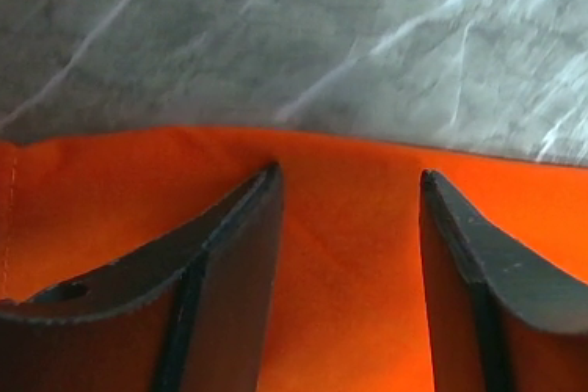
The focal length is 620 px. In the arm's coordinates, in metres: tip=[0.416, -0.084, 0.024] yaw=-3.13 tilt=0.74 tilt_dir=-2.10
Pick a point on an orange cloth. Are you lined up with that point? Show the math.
Orange cloth: at (24, 218)
Going straight down, the gripper lands at: (333, 168)
Offset right in the image ≈ -0.070 m
Offset up in the image ≈ -0.002 m
Image right, in the arm's axes = (cos(yaw), sin(yaw)) = (cos(-3.13), sin(-3.13)) = (-1.000, -0.012)
Image up, in the arm's axes = (-sin(yaw), cos(yaw)) = (0.012, -1.000)
Move = offset right × image right + offset up × image up = -0.070 × (-1.000, -0.012) + (-0.002) × (0.012, -1.000) = (0.070, 0.003) m
Goal = tip + move = (0.416, -0.084) + (0.070, 0.003) = (0.486, -0.081) m
Length of the move = √(0.070² + 0.003²) = 0.070 m
Lined up (within 0.02 m)? 0.070 ≥ 0.02, so no
